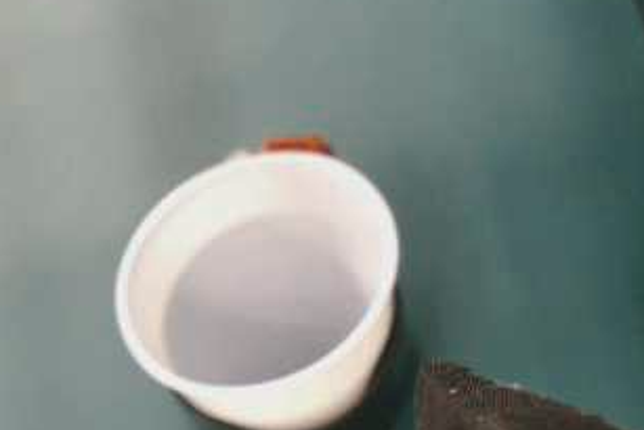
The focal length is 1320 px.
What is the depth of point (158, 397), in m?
0.452
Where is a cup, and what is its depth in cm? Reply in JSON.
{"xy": [259, 298], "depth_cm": 40.2}
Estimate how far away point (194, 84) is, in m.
0.491
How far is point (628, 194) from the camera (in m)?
0.445
